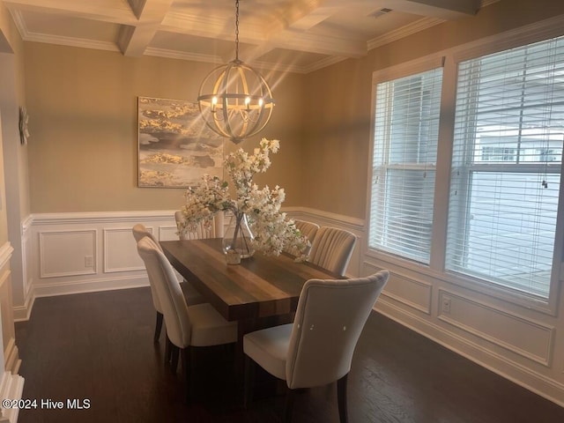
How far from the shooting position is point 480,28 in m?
3.16

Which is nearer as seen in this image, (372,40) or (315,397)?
(315,397)

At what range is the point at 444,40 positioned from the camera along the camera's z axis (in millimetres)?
3469

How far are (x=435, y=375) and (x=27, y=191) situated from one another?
3.98 metres

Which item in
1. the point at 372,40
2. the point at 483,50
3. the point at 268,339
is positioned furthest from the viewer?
the point at 372,40

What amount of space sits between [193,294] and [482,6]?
2947 millimetres

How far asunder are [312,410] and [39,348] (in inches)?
82.7

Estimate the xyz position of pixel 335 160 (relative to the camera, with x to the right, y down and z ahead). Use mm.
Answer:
(609, -579, 4957)

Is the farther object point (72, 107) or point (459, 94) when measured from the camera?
point (72, 107)

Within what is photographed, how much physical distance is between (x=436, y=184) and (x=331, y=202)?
164 centimetres

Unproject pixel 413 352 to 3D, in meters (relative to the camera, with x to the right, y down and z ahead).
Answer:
(1.02, 1.09, 3.37)

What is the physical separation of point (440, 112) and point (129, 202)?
3281mm

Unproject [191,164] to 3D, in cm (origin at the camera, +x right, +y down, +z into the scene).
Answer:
(-103, -54, 493)

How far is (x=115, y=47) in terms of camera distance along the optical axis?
449 cm

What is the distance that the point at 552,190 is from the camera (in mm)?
2740

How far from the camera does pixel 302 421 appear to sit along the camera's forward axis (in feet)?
7.91

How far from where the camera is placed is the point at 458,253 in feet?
11.2

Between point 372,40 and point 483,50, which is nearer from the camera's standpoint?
point 483,50

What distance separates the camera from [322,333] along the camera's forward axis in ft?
6.69

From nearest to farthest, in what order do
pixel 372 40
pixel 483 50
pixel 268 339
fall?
pixel 268 339, pixel 483 50, pixel 372 40

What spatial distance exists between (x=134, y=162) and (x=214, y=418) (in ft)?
10.2

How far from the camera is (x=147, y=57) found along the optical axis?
468 cm

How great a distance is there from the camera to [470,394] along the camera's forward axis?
278cm
